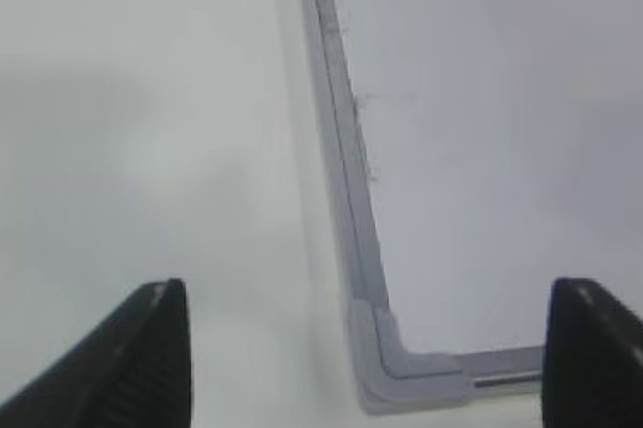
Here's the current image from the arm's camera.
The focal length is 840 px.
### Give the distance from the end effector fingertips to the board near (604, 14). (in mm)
416mm

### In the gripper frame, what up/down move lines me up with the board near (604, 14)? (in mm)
49mm down

